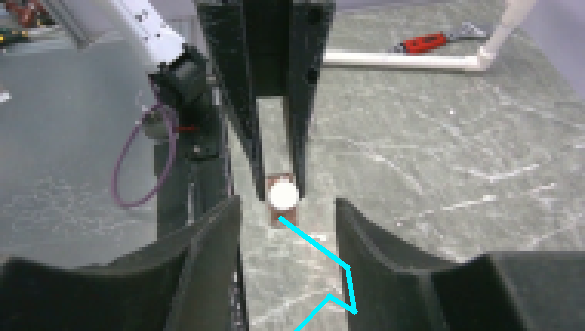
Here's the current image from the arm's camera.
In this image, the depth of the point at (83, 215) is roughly 49 cm.
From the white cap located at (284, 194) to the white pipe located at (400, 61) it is 56 cm.
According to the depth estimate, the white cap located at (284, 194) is 16 cm from the camera.
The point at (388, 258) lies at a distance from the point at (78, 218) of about 57 cm.
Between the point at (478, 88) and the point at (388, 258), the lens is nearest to the point at (388, 258).
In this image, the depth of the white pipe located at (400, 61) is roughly 62 cm.
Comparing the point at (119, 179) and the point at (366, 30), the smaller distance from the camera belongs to the point at (119, 179).
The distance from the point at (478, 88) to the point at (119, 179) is 71 cm.
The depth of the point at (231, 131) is 57 cm.
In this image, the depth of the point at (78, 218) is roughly 49 cm.
